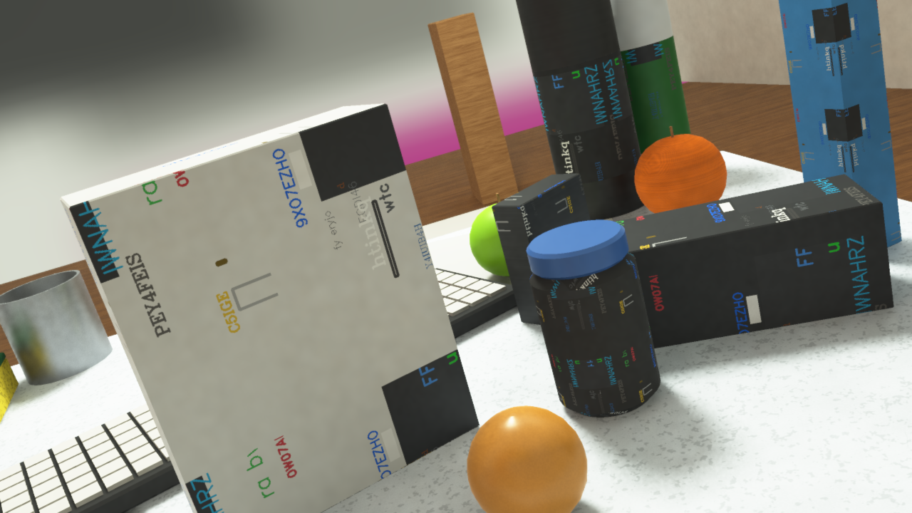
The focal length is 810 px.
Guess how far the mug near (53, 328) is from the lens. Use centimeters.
Around 77.1 centimeters
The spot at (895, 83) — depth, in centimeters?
Around 373.4 centimeters
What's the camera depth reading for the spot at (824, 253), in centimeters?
Around 48.4 centimeters
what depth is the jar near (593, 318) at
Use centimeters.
Around 43.2 centimeters
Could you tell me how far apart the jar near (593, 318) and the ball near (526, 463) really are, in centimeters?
Around 10.7 centimeters
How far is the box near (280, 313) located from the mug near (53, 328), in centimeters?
Around 46.4 centimeters
